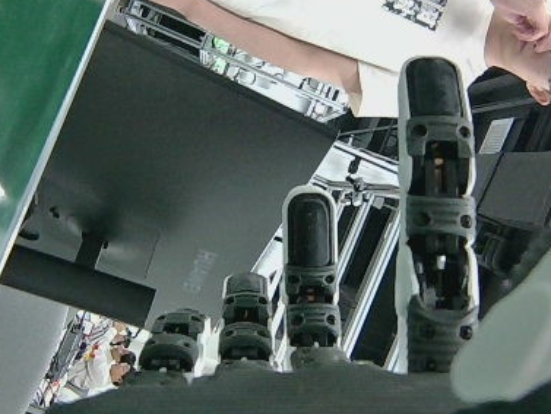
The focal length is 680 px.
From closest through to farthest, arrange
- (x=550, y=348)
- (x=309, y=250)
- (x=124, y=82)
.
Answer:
1. (x=550, y=348)
2. (x=309, y=250)
3. (x=124, y=82)

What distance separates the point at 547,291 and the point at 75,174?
0.55m

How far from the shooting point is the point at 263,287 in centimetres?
23.5

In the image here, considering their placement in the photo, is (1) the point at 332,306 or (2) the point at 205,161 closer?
(1) the point at 332,306

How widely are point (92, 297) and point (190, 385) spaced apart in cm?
53.4

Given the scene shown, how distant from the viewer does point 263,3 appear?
1.26 m

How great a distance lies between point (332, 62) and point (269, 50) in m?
0.13

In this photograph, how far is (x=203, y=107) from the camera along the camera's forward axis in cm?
48.0

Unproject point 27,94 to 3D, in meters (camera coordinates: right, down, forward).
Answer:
(-0.069, -0.031, 0.186)

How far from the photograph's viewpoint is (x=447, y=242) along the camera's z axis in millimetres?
173

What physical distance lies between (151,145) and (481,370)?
462mm

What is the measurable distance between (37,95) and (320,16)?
1.15 m

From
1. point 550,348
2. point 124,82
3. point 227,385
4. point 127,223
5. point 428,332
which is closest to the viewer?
point 550,348

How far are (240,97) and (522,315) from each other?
0.39 m

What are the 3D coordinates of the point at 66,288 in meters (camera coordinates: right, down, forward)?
(-0.189, 0.074, 0.610)

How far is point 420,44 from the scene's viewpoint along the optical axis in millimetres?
1310

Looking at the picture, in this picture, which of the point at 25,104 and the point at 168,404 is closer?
the point at 168,404

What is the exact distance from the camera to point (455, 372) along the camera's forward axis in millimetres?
89

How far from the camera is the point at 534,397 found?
0.08 m

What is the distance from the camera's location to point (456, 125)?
0.579 feet

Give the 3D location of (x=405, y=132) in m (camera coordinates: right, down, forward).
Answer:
(0.035, -0.020, 0.180)

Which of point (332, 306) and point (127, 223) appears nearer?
point (332, 306)

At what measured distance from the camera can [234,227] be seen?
0.58 metres
